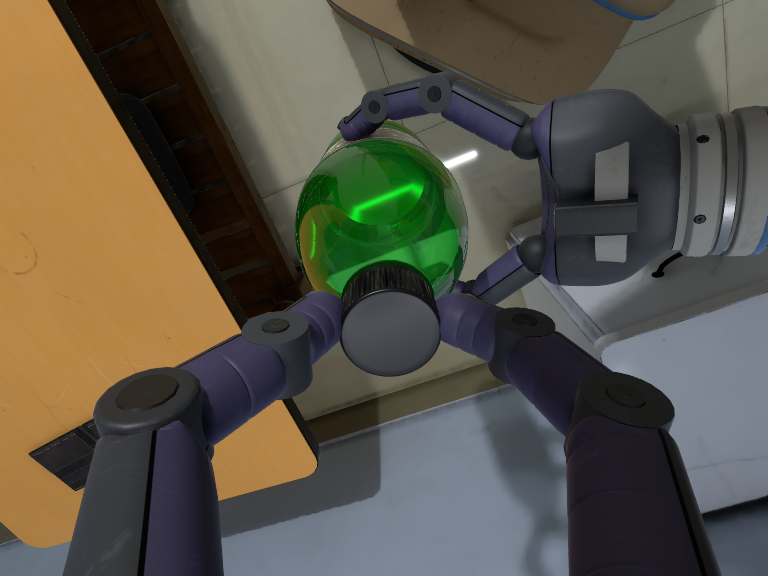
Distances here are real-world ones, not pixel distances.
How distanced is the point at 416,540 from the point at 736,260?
695 millimetres

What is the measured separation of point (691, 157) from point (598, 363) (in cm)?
11.6

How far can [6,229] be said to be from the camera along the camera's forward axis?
50.3 centimetres

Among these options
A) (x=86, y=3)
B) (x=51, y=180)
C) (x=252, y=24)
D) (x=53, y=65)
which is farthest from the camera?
(x=252, y=24)

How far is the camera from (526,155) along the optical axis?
202 millimetres

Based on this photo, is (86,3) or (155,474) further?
(86,3)

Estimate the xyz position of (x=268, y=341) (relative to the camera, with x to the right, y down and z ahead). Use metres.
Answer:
(-0.028, 0.013, 0.105)

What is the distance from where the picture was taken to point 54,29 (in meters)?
0.418

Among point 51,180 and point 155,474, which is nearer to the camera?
point 155,474

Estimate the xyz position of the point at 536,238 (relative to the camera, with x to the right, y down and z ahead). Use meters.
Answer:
(0.080, -0.026, 0.224)

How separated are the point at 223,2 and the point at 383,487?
40.54 inches

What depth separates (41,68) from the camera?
0.432m

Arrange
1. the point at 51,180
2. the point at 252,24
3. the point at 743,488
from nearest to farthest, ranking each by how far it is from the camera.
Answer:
the point at 51,180, the point at 743,488, the point at 252,24

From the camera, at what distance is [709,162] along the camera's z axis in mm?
159

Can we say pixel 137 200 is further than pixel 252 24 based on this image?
No

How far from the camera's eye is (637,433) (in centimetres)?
7.7

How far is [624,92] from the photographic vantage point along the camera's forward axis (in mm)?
177

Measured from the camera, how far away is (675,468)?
71mm

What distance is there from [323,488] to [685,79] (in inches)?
46.31

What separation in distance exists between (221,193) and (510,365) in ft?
2.703

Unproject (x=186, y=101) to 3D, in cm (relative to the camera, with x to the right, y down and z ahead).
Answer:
(-35.0, -33.0, 75.6)

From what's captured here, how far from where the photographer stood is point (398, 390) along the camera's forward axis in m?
1.194

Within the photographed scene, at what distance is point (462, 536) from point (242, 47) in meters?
1.014
